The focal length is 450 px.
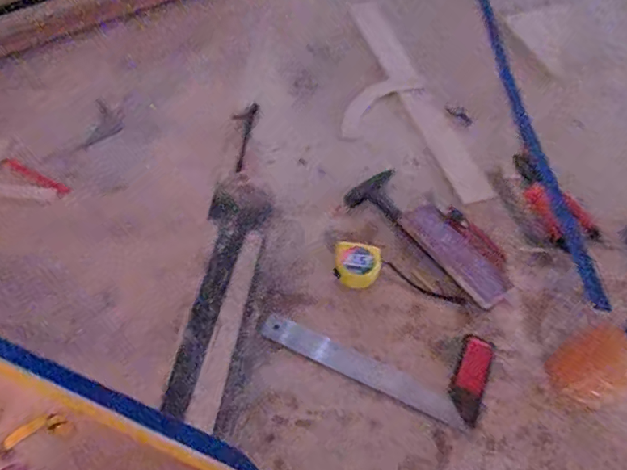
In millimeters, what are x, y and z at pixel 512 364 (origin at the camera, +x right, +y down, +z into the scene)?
(265, 173, 605)

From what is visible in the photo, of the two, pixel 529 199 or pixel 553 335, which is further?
pixel 529 199

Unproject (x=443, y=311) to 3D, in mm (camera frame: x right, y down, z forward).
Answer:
(184, 108, 644)

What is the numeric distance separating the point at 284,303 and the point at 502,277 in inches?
12.76

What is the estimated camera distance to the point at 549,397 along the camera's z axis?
0.582m

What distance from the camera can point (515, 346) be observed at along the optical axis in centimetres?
61.9

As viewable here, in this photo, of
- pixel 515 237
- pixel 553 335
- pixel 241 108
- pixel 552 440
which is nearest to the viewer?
pixel 552 440

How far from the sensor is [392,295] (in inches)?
25.86

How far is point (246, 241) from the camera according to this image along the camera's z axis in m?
0.699

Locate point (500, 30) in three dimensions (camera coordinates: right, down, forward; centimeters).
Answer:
(42.0, -45.9, 101.8)

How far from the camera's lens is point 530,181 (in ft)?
2.550

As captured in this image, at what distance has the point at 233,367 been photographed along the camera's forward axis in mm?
604

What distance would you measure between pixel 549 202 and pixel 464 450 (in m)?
0.428

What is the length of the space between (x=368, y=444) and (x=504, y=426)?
0.171 meters

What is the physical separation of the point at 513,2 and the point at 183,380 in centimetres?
103.7

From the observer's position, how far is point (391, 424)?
0.574 metres

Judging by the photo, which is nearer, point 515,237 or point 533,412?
point 533,412

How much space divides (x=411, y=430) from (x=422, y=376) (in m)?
0.069

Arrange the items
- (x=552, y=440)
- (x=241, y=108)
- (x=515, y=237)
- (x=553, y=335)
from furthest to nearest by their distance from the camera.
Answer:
(x=241, y=108), (x=515, y=237), (x=553, y=335), (x=552, y=440)

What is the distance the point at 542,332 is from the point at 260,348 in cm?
39.3

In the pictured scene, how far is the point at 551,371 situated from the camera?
0.601 m

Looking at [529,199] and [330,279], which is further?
[529,199]

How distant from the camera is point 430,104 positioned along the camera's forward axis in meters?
0.850
